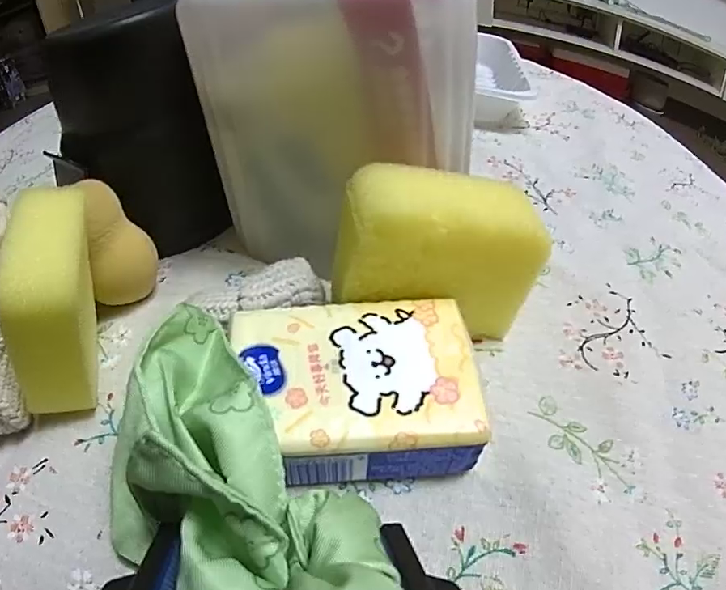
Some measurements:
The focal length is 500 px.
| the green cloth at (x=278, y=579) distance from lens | 8.8 cm. |
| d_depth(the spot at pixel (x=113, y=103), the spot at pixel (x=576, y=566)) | 5.3 cm. |
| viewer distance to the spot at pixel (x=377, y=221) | 14.3 cm. |
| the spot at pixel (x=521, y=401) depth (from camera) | 16.3 cm. |
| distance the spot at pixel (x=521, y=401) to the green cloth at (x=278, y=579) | 10.7 cm. |
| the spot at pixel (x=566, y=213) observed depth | 25.3 cm. |
